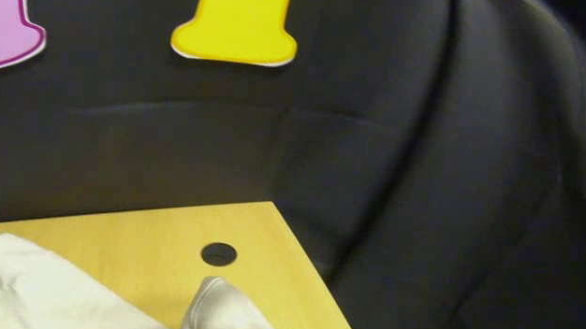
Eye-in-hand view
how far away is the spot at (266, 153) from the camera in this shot Depth: 52.2 cm.
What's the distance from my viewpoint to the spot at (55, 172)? It's about 35.5 cm away.
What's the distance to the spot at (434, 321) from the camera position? Maybe 55.0 cm.
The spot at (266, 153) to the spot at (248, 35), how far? It comes to 23.2 cm.
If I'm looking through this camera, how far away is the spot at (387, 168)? Somewhere near 61.7 cm.
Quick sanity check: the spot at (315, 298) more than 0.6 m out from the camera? No
